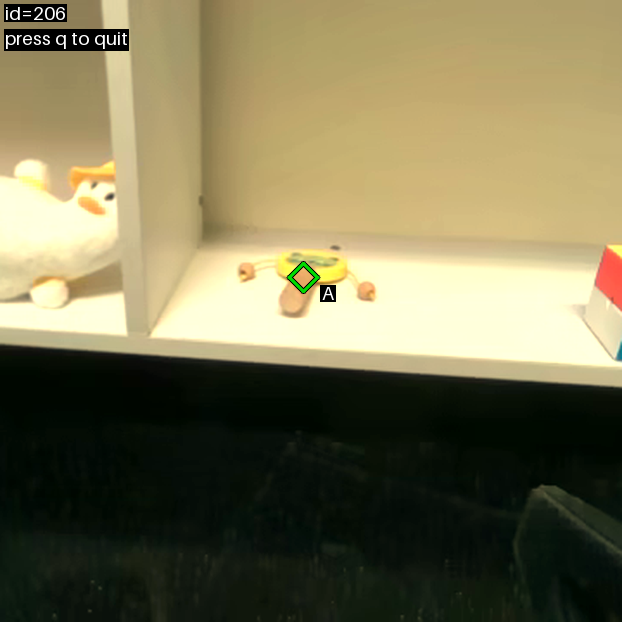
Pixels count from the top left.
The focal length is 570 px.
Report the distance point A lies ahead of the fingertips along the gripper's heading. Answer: Looks like 27.2 cm.
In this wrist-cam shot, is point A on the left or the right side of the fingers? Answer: Going by the photo, right.
